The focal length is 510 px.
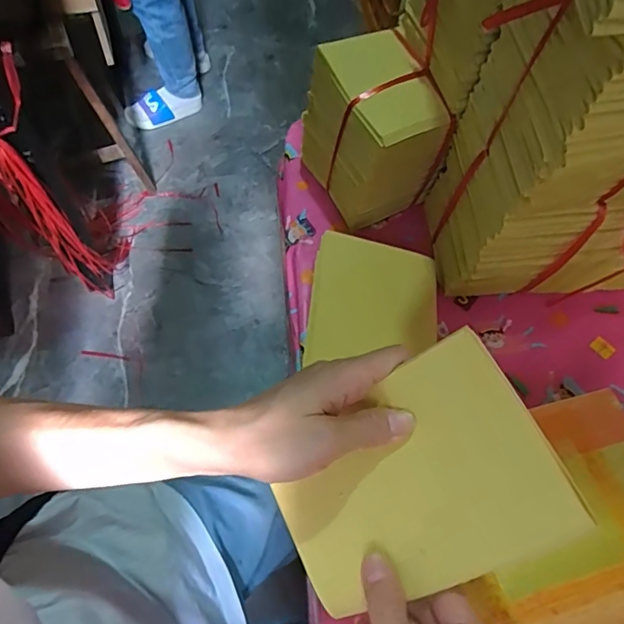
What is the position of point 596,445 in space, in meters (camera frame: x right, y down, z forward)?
(0.235, 0.110, 0.417)

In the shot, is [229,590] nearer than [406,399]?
No

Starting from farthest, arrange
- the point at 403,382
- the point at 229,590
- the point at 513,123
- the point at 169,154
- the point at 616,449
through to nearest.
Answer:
1. the point at 169,154
2. the point at 229,590
3. the point at 616,449
4. the point at 513,123
5. the point at 403,382

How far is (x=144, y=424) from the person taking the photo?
11.08 inches

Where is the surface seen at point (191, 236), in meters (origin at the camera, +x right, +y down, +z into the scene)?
(-0.333, -0.211, 1.406)

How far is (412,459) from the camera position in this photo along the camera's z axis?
0.967 ft

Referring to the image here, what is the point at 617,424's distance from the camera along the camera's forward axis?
1.395ft

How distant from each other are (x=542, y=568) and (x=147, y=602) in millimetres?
350

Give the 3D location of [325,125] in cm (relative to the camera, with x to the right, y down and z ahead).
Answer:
(1.4, -19.4, 52.7)

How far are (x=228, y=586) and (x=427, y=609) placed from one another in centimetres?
30.8

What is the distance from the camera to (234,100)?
168.3cm

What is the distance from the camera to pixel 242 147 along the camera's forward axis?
1.554m

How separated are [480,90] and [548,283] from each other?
0.666 feet

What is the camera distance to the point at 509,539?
0.876 feet

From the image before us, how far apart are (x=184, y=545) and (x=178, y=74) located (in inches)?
52.38

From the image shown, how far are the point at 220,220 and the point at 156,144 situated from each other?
0.342 m

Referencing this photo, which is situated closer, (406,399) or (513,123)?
(406,399)

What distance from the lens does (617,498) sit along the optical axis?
398 mm

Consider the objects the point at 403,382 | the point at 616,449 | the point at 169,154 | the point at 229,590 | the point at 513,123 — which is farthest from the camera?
the point at 169,154

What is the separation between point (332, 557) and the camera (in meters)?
0.306

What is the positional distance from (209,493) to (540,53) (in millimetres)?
523

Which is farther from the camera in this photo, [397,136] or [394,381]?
[397,136]

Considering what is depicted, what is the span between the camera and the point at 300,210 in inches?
21.73
